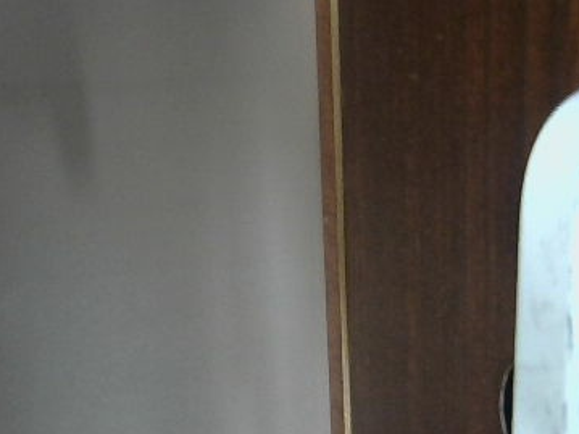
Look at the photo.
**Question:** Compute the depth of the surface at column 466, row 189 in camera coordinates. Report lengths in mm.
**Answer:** 220 mm.

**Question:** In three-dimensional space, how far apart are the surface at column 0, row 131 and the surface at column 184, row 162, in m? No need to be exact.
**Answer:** 0.06 m.

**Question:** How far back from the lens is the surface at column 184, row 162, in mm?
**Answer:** 254 mm.

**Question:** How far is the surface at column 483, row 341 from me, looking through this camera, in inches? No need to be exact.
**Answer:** 9 in.

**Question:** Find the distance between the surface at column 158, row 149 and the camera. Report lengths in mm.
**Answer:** 250 mm.

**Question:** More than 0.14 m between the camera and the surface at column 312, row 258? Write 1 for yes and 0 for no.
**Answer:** 1

